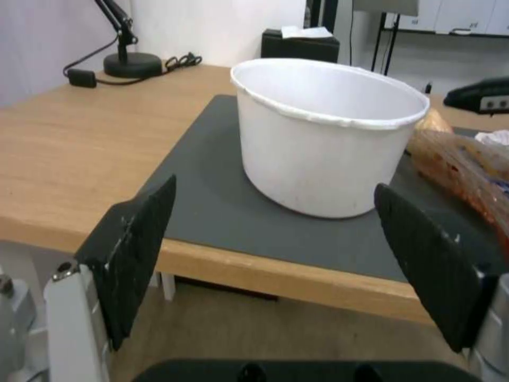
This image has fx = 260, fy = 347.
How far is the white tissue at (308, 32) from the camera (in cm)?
69.3
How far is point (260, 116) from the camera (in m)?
0.254
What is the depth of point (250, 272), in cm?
23.5
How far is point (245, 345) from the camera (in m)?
1.037
